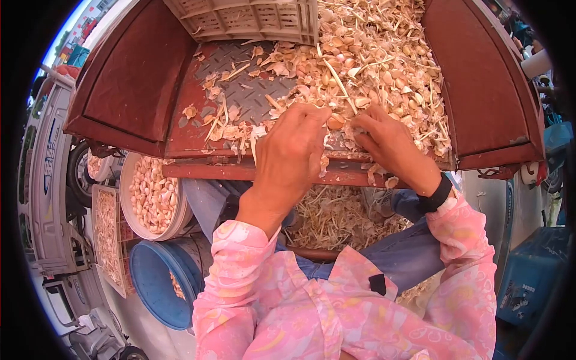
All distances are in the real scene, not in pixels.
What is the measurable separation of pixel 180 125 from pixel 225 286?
31.1 centimetres

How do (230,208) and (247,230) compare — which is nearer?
(247,230)

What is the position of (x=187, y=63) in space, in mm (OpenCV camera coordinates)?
(-259, -289, 307)

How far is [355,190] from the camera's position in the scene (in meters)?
0.668

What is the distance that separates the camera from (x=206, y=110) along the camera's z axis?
1.021ft

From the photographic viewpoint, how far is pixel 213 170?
0.303 metres

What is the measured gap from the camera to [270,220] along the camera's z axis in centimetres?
19.3

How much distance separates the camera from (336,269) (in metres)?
0.336

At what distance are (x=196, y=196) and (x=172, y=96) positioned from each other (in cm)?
22.1

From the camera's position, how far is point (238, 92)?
12.35 inches

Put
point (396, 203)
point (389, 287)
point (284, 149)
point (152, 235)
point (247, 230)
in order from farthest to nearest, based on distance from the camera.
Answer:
1. point (396, 203)
2. point (152, 235)
3. point (389, 287)
4. point (247, 230)
5. point (284, 149)

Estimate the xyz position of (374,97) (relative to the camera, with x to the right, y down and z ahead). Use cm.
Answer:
(13.5, -15.2, 27.6)

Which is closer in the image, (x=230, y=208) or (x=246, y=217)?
(x=246, y=217)

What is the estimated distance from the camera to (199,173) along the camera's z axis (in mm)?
303

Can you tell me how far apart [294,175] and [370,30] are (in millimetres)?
351

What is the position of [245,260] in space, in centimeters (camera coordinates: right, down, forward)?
(-6.0, 8.8, 19.7)

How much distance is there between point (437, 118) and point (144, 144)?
0.578m

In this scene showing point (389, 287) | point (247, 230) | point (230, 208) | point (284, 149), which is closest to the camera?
point (284, 149)

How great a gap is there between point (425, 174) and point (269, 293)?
34.3 cm

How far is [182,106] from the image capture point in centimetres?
31.2

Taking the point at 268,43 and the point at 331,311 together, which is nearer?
the point at 331,311

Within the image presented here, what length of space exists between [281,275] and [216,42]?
1.835 ft

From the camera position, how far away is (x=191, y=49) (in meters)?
0.301
